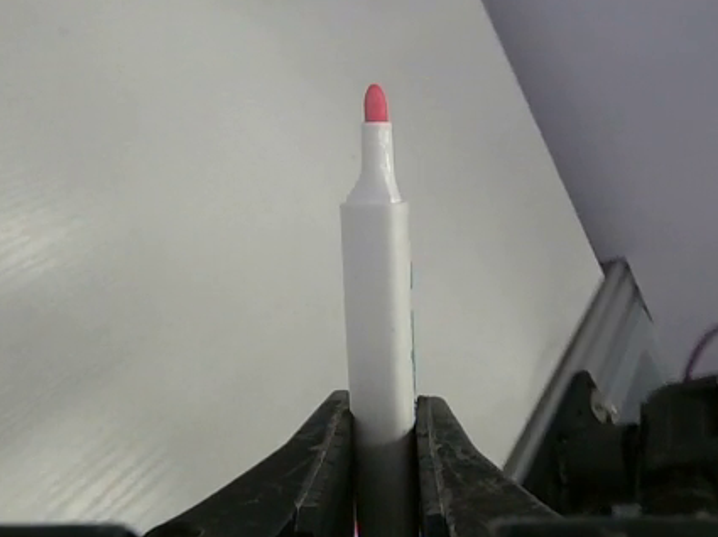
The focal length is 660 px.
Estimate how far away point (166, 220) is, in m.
0.301
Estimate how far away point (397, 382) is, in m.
0.122
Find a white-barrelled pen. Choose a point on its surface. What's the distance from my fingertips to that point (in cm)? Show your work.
Where the fingertips would meet: at (387, 404), depth: about 14.9 cm
White-barrelled pen: at (375, 304), depth: about 11.8 cm
Forward = object depth - fingertip depth = 11.8 - 14.9 = -3.1 cm
Right of the fingertips: about -0.1 cm
Down from the fingertips: about -2.1 cm
Straight-line distance = sqrt(forward^2 + right^2 + down^2) = sqrt((-3.1)^2 + (-0.1)^2 + (-2.1)^2) = 3.7 cm
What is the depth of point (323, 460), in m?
0.102
